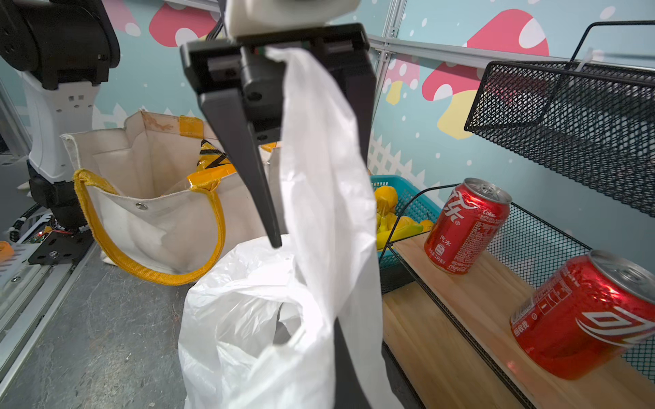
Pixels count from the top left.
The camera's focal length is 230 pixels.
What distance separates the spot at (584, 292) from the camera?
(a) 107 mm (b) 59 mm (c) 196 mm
(c) 196 mm
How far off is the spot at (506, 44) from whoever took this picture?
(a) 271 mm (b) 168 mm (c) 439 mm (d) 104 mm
(c) 439 mm
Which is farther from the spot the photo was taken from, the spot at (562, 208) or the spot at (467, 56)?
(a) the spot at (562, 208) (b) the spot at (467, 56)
(b) the spot at (467, 56)
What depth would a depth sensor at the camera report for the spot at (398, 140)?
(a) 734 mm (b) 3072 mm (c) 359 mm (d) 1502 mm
(a) 734 mm
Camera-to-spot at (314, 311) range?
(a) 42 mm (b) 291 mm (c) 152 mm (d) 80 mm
(d) 80 mm
